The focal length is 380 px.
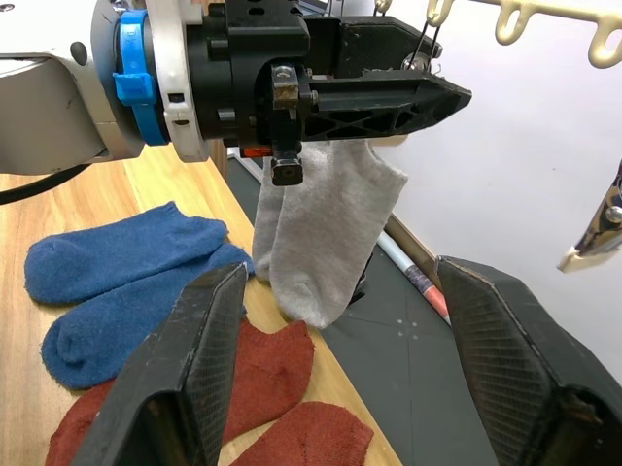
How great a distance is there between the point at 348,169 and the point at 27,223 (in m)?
0.312

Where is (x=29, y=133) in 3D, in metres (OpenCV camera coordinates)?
(-0.095, -0.033, 0.125)

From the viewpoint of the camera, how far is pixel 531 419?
6.3cm

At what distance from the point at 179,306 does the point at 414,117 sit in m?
0.134

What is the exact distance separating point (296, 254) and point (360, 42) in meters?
0.174

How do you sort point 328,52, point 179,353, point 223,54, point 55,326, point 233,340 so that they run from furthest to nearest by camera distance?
point 55,326 > point 328,52 > point 223,54 > point 233,340 > point 179,353

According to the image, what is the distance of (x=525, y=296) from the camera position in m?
0.074

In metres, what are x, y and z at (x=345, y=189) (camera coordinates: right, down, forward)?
(0.023, -0.029, 0.260)

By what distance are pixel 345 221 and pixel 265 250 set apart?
0.100 m

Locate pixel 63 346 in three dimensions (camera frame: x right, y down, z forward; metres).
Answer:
(-0.174, 0.080, 0.263)

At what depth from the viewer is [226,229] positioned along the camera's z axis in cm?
38.4

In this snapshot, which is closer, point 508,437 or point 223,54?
point 508,437

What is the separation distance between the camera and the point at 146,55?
13.6cm

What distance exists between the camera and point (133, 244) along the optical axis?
355mm

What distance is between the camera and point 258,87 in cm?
14.3

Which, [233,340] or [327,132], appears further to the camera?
[327,132]

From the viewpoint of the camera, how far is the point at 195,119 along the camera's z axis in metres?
0.146

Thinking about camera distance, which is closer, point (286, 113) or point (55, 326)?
point (286, 113)

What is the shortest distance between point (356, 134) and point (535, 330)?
0.390 ft

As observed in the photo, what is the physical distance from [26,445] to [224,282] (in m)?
0.233

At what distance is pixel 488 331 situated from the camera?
76 millimetres

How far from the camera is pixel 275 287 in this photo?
33.6cm

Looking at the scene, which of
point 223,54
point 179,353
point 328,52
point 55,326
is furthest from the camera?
point 55,326
